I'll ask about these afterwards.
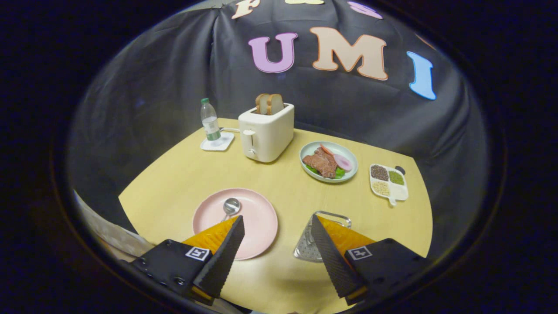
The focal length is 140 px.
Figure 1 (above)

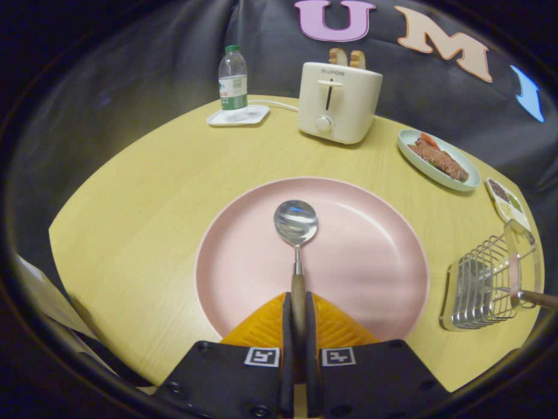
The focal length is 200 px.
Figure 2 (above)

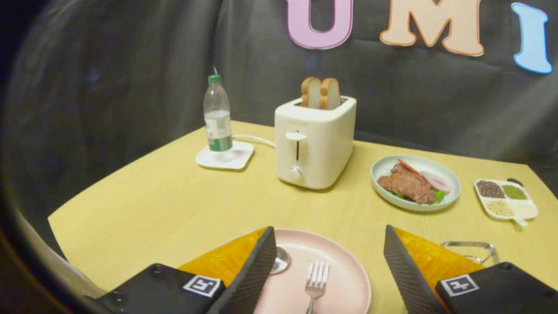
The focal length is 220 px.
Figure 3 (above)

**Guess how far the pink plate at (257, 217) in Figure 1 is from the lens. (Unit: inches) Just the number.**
12

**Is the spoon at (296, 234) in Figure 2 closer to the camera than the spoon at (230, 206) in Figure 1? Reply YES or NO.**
YES

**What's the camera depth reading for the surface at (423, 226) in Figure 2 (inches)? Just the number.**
8

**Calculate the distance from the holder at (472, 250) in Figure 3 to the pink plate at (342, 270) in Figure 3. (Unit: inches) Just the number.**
9

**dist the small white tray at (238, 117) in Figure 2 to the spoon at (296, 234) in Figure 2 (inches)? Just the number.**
14

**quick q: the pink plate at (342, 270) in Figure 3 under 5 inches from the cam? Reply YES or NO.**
NO

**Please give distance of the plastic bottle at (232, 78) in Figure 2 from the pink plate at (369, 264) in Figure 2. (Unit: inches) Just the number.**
18

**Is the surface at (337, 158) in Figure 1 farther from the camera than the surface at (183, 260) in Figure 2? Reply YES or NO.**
YES

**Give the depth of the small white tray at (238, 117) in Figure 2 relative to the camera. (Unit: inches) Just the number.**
16

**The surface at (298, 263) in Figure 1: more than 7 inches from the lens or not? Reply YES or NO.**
YES

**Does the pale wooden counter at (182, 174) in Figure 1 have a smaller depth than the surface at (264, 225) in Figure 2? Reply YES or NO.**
NO

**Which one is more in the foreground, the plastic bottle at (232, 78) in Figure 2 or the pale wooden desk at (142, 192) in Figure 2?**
pale wooden desk

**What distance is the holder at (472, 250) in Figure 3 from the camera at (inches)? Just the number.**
9

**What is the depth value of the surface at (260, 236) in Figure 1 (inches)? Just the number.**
11

